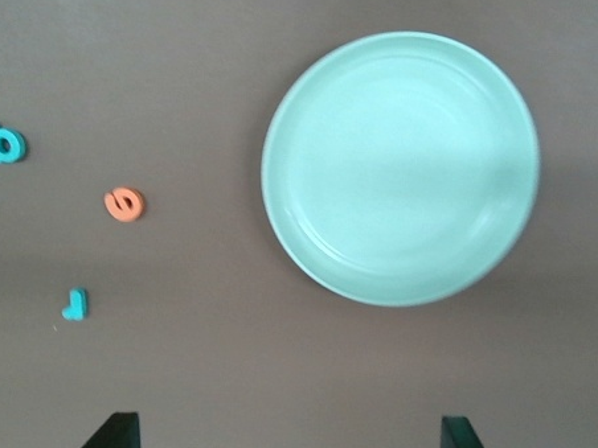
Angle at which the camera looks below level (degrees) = 74 deg
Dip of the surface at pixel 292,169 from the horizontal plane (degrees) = 23 deg
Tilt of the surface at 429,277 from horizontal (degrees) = 28 deg
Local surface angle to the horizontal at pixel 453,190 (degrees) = 2 deg
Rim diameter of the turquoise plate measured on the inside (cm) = 19 cm
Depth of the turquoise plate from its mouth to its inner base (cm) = 2 cm
